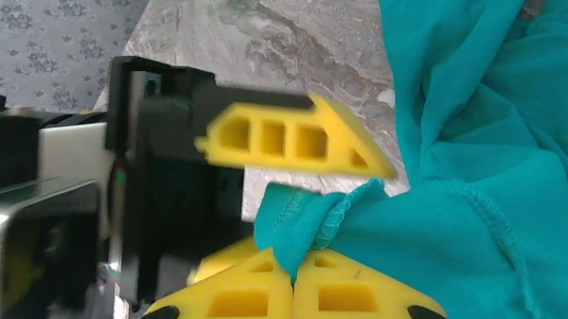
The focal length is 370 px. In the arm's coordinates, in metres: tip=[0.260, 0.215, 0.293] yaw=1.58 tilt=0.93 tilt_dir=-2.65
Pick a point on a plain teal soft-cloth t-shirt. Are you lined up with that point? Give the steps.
Plain teal soft-cloth t-shirt: at (499, 59)
Spot straight below the gripper: (464, 257)
Error right in the picture ~ 0.058 m
Error up in the picture ~ 0.166 m
Picture right, in the arm's axes = (cos(yaw), sin(yaw)) = (cos(1.58), sin(1.58)) = (-0.009, 1.000)
Picture up, in the arm's axes = (-sin(yaw), cos(yaw)) = (-1.000, -0.009)
Move = error right * picture right + error up * picture up = 0.058 * (-0.009, 1.000) + 0.166 * (-1.000, -0.009) = (-0.167, 0.057) m
Target = tip + move = (0.260, 0.215) + (-0.167, 0.057) = (0.093, 0.272) m
Distance to move = sqrt((-0.167)**2 + 0.057**2) = 0.176 m
Lined up (within 0.02 m)? 0.176 >= 0.02, so no
